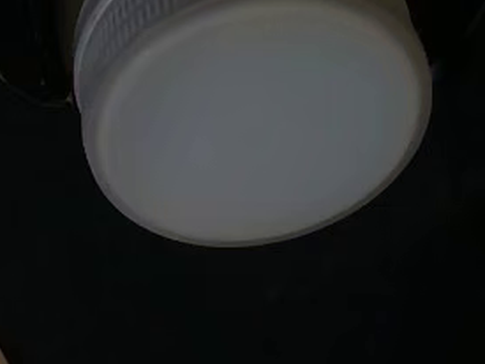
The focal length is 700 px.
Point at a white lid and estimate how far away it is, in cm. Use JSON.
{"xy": [253, 89], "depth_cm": 6.4}
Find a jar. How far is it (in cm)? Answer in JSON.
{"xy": [246, 55], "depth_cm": 6.1}
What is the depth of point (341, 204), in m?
0.076
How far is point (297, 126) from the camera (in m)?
0.067
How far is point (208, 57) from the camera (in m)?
0.061
